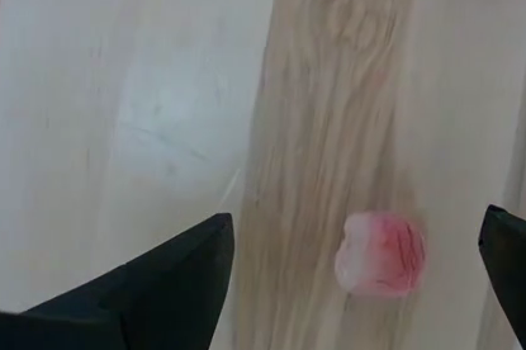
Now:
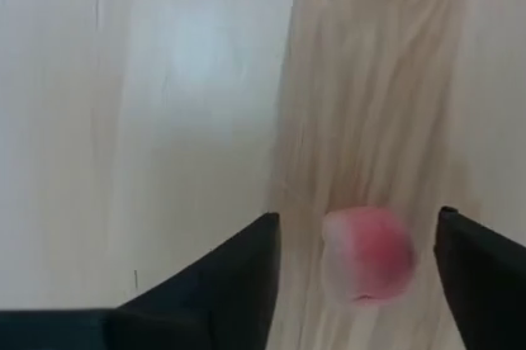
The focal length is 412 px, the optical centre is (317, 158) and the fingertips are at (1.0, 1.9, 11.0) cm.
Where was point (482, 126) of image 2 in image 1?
[423, 147]
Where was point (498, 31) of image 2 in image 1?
[431, 71]
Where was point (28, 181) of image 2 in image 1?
[20, 190]
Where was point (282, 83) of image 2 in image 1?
[255, 108]
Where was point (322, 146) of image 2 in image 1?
[289, 161]
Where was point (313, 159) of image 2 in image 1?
[281, 172]
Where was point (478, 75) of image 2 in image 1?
[418, 106]
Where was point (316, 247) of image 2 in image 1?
[284, 253]
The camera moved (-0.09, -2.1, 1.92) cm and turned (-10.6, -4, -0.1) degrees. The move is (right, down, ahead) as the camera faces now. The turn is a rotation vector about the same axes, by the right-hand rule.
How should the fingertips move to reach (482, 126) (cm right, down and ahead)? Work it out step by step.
Match in image 1: (423, 147)
Lens distortion: small
With the camera's turn undone = (423, 147) rotated by (10.6, 4, 0.1) degrees = (457, 69)
Disparity in y = 69 - 126 = -57 px
Pixels from centre = 69 - 158 = -89 px
Depth = (focal length · move down - pixels from centre · move ahead) / disparity = (412 · (-2.1) - (-89) · 1.92) / (-57) = (-865.2 - (-170.88)) / (-57) = -694.32 / (-57) = 12.2 cm
Right of the camera = (x - centre x) · depth / focal length = (482 - 317) · 12.2 / 412 = 4.9 cm
Down from the camera = (y - centre y) · depth / focal length = (126 - 158) · 12.2 / 412 = -0.9 cm
From the fingertips = (right, down, depth) - fingertips = (4.9, -0.9, 12.2) - (1.0, 1.9, 11.0) = (3.9, -2.8, 1.2) cm
Is that point where the fingertips would close? no
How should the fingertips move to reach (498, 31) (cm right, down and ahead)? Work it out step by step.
Match in image 1: (431, 71)
Lens distortion: small
With the camera's turn undone = (431, 71) rotated by (10.6, 4, 0.1) degrees = (471, -16)
Disparity in y = -16 - 31 = -47 px
Pixels from centre = -16 - 158 = -174 px
Depth = (focal length · move down - pixels from centre · move ahead) / disparity = (412 · (-2.1) - (-174) · 1.92) / (-47) = (-865.2 - (-334.08)) / (-47) = -531.12 / (-47) = 11.3 cm
Right of the camera = (x - centre x) · depth / focal length = (498 - 317) · 11.3 / 412 = 5.0 cm
Down from the camera = (y - centre y) · depth / focal length = (31 - 158) · 11.3 / 412 = -3.5 cm
From the fingertips = (right, down, depth) - fingertips = (5.0, -3.5, 11.3) - (1.0, 1.9, 11.0) = (4.0, -5.4, 0.3) cm
Is that point where the fingertips would close? no
